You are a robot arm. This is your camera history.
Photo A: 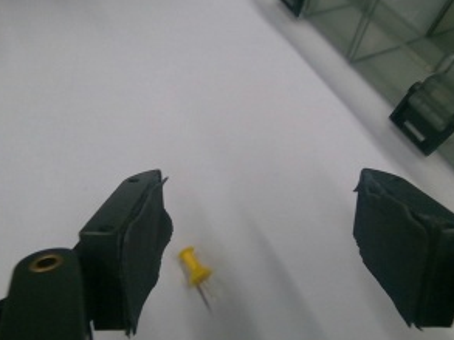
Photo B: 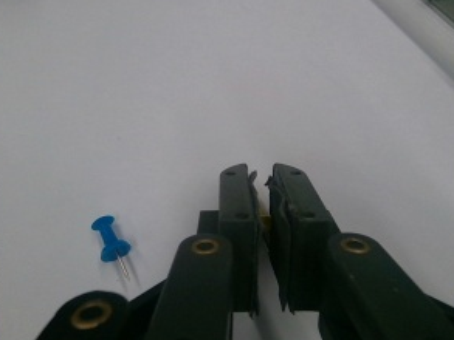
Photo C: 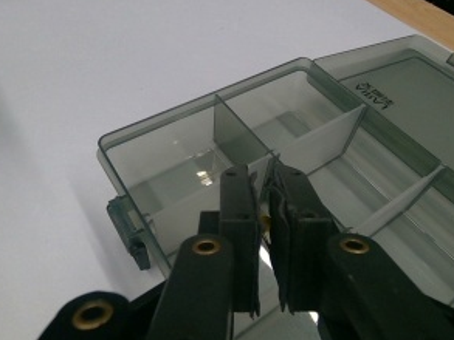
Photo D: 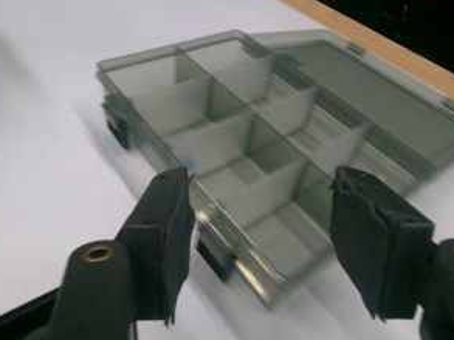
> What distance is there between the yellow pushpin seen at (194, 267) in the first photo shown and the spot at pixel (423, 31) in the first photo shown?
Straight-line distance, the yellow pushpin seen at (194, 267) in the first photo shown to the spot at pixel (423, 31) in the first photo shown: 0.197m.
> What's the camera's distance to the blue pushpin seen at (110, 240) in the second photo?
The picture puts the blue pushpin seen at (110, 240) in the second photo at a depth of 0.106m.
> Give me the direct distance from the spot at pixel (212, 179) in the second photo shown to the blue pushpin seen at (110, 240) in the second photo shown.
Measured point to point, the spot at pixel (212, 179) in the second photo shown and the blue pushpin seen at (110, 240) in the second photo shown are 0.039m apart.
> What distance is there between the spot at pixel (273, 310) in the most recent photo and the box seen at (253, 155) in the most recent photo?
distance from the spot at pixel (273, 310) in the most recent photo to the box seen at (253, 155) in the most recent photo is roughly 0.108m
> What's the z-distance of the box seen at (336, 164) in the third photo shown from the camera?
The z-distance from the camera to the box seen at (336, 164) in the third photo shown is 0.203m.
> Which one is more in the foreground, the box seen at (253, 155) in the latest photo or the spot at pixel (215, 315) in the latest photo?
Between the spot at pixel (215, 315) in the latest photo and the box seen at (253, 155) in the latest photo, the nearer to the camera turns out to be the spot at pixel (215, 315) in the latest photo.
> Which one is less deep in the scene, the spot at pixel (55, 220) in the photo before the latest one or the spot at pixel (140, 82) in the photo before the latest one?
Comparing the spot at pixel (55, 220) in the photo before the latest one and the spot at pixel (140, 82) in the photo before the latest one, the smaller distance from the camera belongs to the spot at pixel (55, 220) in the photo before the latest one.
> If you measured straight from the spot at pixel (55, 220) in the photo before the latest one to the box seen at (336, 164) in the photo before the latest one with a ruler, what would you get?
The real-world distance between the spot at pixel (55, 220) in the photo before the latest one and the box seen at (336, 164) in the photo before the latest one is approximately 0.160m.
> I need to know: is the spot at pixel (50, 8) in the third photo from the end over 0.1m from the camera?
Yep
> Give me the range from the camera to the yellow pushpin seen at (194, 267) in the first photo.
Seen from the camera, the yellow pushpin seen at (194, 267) in the first photo lies at a depth of 0.126m.
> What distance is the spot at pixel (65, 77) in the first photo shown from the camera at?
The range from the camera to the spot at pixel (65, 77) in the first photo shown is 0.181m.
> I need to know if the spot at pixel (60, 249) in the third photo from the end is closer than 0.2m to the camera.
Yep
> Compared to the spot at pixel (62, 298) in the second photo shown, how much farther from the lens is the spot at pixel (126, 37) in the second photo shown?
The range offset of the spot at pixel (126, 37) in the second photo shown beyond the spot at pixel (62, 298) in the second photo shown is 0.057m.
